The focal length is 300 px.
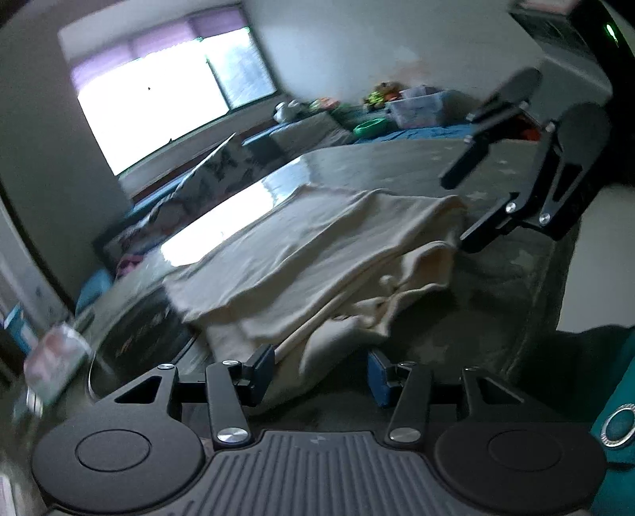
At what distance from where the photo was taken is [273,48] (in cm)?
236.6

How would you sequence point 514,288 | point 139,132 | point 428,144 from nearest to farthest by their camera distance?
1. point 514,288
2. point 428,144
3. point 139,132

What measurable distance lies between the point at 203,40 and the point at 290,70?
997 mm

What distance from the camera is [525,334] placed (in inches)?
5.61

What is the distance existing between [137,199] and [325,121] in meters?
1.61

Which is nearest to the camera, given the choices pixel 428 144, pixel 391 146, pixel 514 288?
pixel 514 288

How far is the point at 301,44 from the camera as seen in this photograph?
84.52 inches

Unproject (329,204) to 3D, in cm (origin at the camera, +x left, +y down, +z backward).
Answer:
(-1.3, -10.1, -39.2)

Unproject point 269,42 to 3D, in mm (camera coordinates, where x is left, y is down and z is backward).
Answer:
(521, -2478, -2335)

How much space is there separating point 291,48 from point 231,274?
297.2cm

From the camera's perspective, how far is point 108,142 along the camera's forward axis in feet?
6.27

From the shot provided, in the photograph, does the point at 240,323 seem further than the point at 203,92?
No

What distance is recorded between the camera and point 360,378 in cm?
16.8

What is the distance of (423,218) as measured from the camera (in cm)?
23.1

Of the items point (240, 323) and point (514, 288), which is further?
point (240, 323)

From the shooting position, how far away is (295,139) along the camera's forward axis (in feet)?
6.83

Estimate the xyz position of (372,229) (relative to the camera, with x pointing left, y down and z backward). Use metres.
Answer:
(-0.049, -0.046, -0.269)

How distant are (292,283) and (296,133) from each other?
214.7cm

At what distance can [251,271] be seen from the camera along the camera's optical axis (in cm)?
32.3

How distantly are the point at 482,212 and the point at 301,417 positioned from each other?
243mm

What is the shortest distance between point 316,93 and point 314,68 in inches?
10.82

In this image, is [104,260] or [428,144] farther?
[104,260]

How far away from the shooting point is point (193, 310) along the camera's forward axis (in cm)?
28.6
